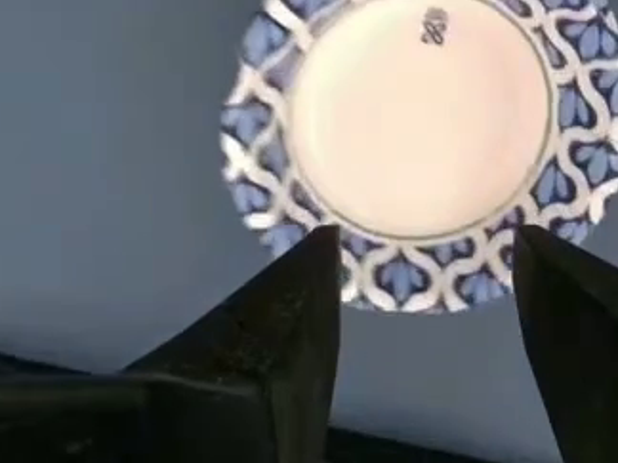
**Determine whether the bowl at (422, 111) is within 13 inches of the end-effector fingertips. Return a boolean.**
True

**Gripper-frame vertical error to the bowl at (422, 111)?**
1.1 inches down

